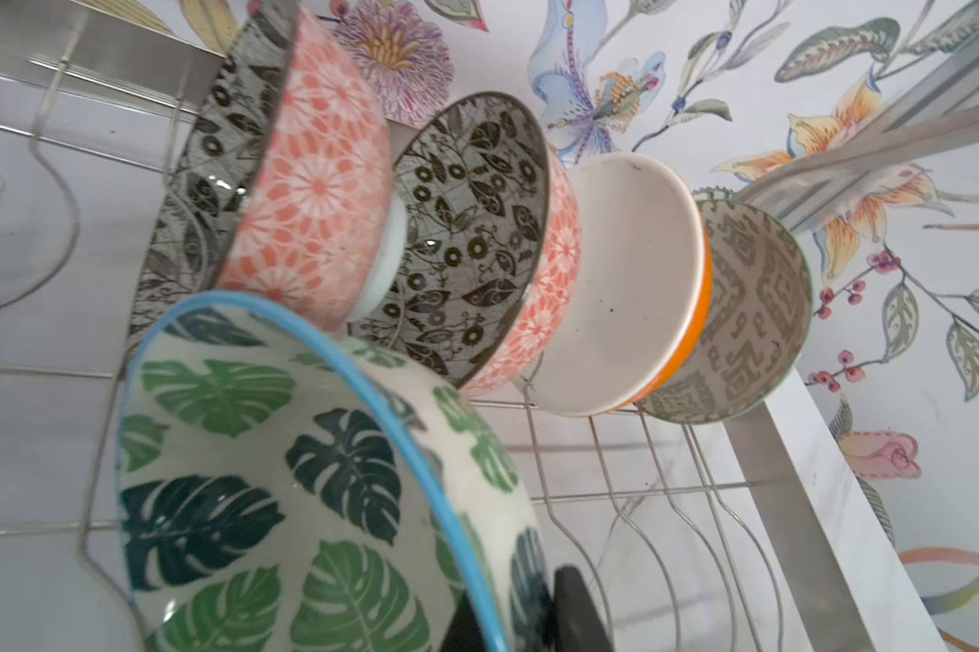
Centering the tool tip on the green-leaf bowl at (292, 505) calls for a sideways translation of 65 mm to the left.
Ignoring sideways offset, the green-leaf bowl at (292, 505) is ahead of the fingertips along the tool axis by 38 mm.
